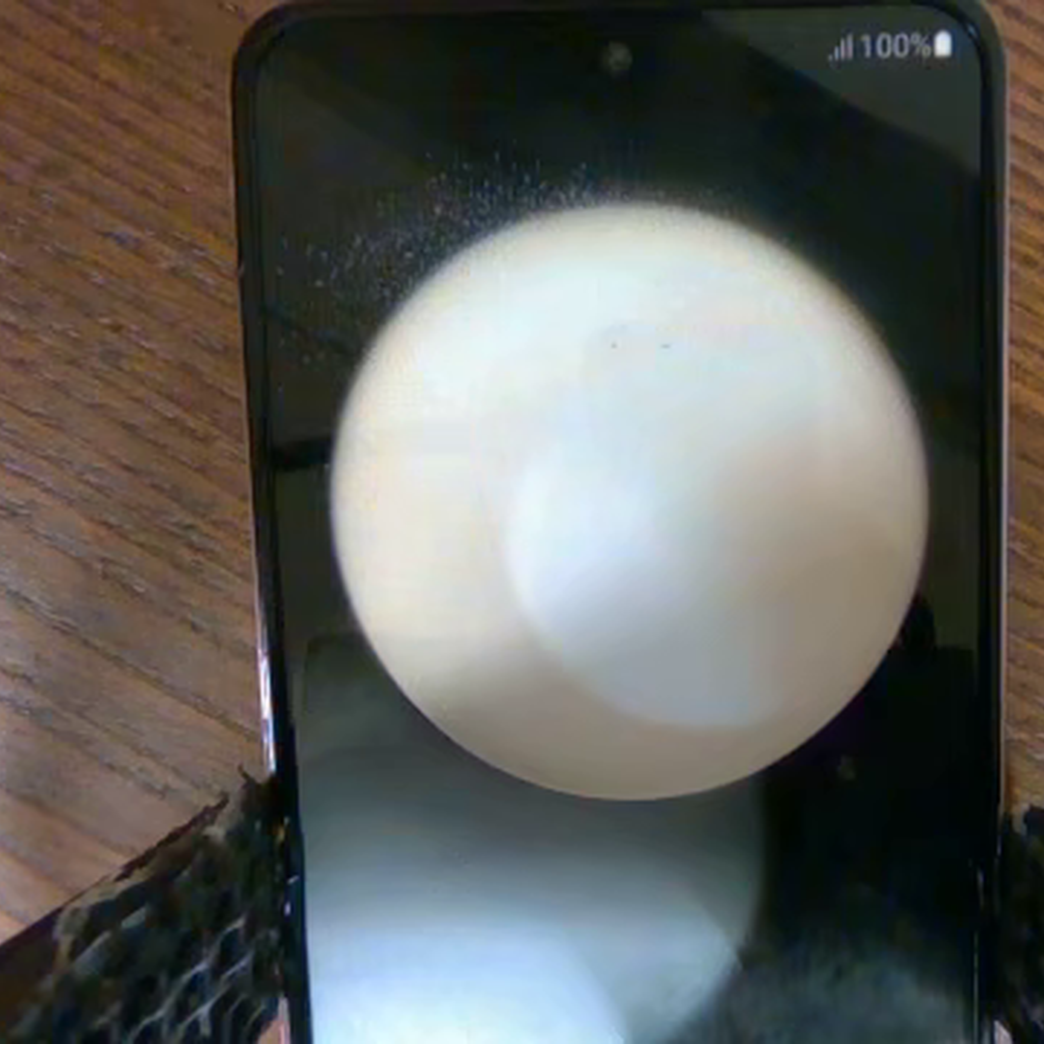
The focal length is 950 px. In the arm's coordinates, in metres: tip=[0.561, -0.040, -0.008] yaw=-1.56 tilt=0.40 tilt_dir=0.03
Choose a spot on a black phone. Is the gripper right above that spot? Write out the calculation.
Black phone: pixel (761, 909)
Where the gripper would land: (647, 857)
Offset right in the image ~ 0.011 m
Offset up in the image ~ -0.003 m
Image right, in the arm's axes = (cos(yaw), sin(yaw)) = (cos(-1.56), sin(-1.56)) = (0.011, -1.000)
Image up, in the arm's axes = (-sin(yaw), cos(yaw)) = (1.000, 0.011)
Move = offset right * image right + offset up * image up = 0.011 * (0.011, -1.000) + (-0.003) * (1.000, 0.011) = (-0.003, -0.011) m
Target = tip + move = (0.561, -0.040) + (-0.003, -0.011) = (0.558, -0.051) m
Length of the move = sqrt((-0.003)**2 + (-0.011)**2) = 0.011 m
Lined up (within 0.02 m)? 0.011 < 0.02, so yes
